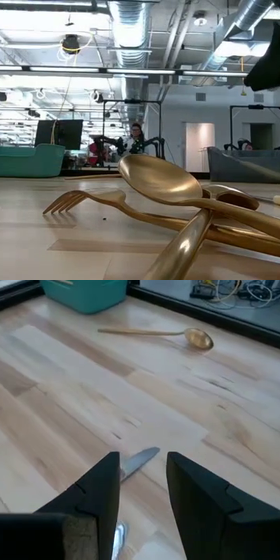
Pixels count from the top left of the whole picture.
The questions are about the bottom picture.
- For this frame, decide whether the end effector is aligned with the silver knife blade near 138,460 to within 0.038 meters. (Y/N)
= N
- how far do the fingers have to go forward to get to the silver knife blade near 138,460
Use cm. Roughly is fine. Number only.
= 15
